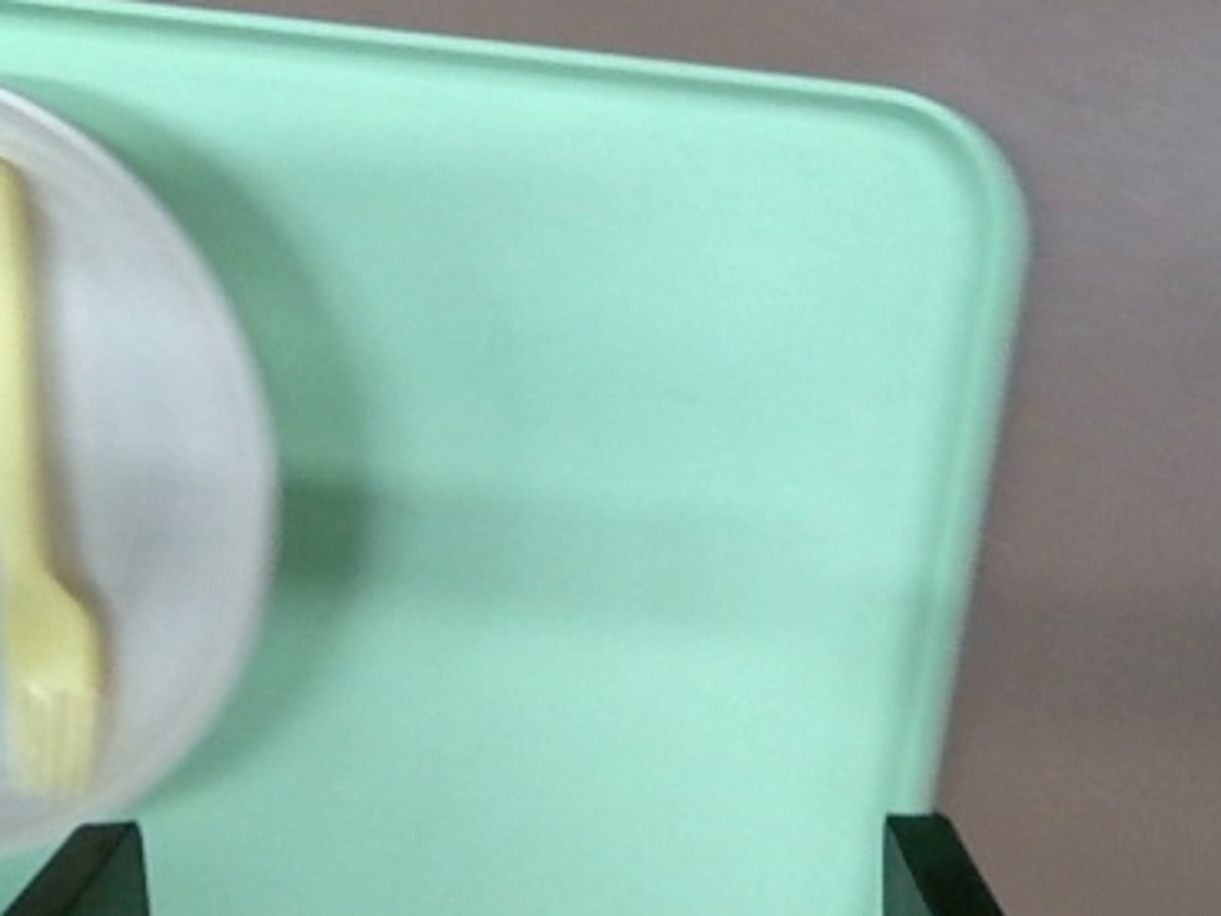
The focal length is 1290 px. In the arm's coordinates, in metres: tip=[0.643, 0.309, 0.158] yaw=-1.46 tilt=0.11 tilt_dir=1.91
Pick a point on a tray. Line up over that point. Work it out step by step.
Tray: at (598, 575)
Going straight down, the gripper lands at: (616, 533)
Error right in the image ≈ -0.004 m
Error up in the image ≈ -0.012 m
Image right, in the arm's axes = (cos(yaw), sin(yaw)) = (cos(-1.46), sin(-1.46)) = (0.111, -0.994)
Image up, in the arm's axes = (-sin(yaw), cos(yaw)) = (0.994, 0.111)
Move = error right · image right + error up · image up = -0.004 · (0.111, -0.994) + (-0.012) · (0.994, 0.111) = (-0.012, 0.003) m
Target = tip + move = (0.643, 0.309) + (-0.012, 0.003) = (0.631, 0.312) m
Length of the move = √((-0.012)² + 0.003²) = 0.012 m
Lined up already (within 0.02 m)? 0.012 < 0.02, so yes
